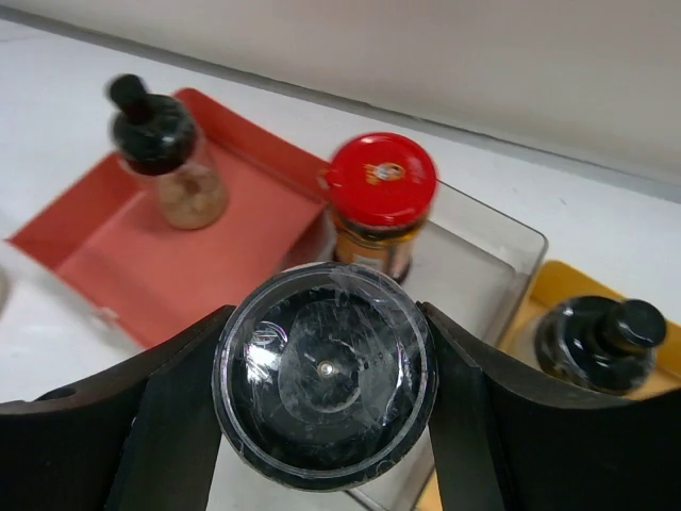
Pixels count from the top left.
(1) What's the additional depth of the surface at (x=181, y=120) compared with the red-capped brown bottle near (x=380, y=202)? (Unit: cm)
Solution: Roughly 6.0 centimeters farther from the camera.
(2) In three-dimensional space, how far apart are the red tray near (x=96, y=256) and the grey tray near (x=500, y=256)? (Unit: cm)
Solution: My estimate is 35.7 centimeters.
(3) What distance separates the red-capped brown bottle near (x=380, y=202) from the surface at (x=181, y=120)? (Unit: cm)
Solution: My estimate is 16.0 centimeters.
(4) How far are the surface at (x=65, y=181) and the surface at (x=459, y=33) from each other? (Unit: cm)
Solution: It's about 39.0 centimeters.
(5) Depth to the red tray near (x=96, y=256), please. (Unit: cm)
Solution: I'd estimate 36.9 centimeters.
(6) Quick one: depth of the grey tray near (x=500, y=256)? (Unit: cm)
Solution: I'd estimate 37.0 centimeters.
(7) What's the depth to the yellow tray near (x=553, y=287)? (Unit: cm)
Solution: About 31.9 centimeters from the camera.
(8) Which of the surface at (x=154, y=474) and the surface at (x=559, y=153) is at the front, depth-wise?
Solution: The surface at (x=154, y=474) is nearer.
